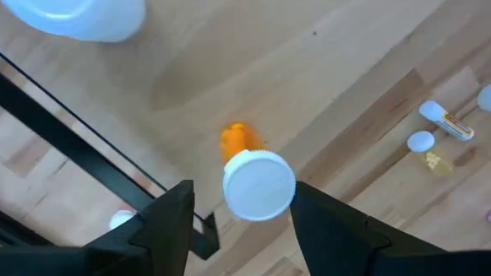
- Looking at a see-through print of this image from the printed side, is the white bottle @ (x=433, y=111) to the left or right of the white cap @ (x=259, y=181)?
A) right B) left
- A
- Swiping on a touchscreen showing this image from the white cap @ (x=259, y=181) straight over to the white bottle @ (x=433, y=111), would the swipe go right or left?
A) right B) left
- A
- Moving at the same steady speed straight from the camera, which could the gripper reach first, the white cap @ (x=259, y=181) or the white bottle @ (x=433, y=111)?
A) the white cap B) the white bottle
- A
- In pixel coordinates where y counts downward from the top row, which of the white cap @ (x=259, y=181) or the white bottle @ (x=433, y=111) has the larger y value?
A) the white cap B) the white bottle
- A
